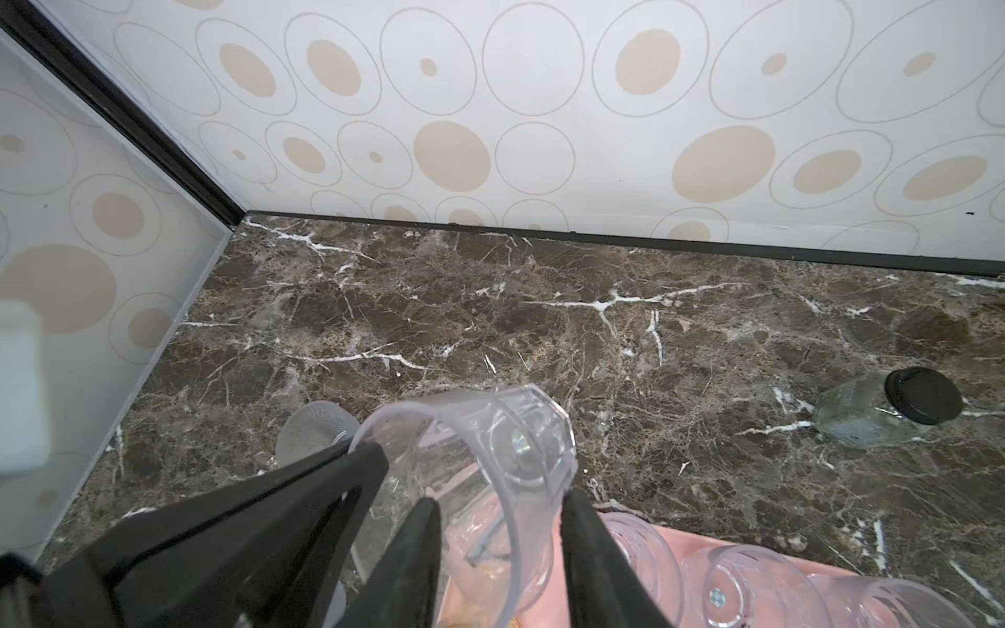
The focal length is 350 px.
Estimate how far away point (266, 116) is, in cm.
46.6
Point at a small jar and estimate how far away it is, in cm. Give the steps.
Pixel: (884, 408)
Opposite edges: (880, 370), (893, 443)
Size in the image = √((893 - 880)² + (443 - 370)²) = 74 px
Actual size ≈ 6.6 cm
Distance from the camera = focal length × actual size / size in the image = 350 × 6.6 / 74 = 31.2 cm
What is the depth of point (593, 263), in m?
0.49
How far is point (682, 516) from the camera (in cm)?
35.3
